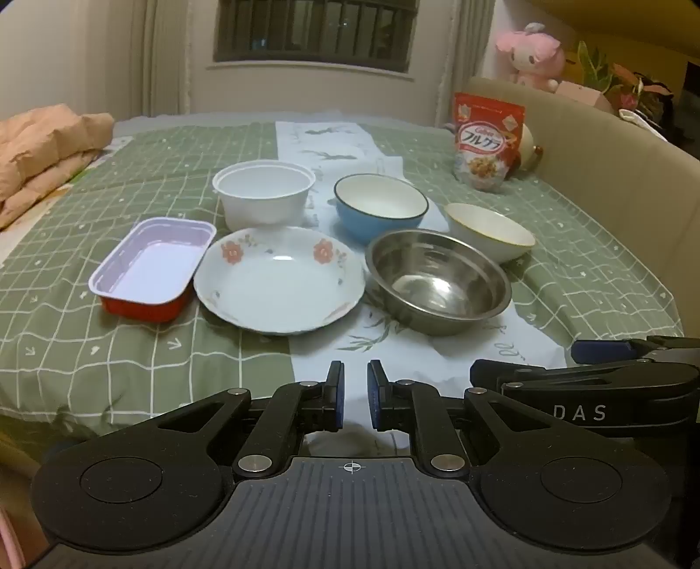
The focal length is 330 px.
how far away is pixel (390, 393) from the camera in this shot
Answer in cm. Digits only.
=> 10.4
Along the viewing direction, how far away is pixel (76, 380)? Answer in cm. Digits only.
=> 22.8
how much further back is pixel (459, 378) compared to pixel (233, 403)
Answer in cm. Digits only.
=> 21.3
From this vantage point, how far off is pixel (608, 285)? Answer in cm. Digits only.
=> 49.9
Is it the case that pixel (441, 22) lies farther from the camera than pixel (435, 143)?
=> yes
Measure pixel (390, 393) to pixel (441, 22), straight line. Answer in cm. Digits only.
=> 257.1
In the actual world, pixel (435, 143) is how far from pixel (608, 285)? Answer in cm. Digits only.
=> 82.4
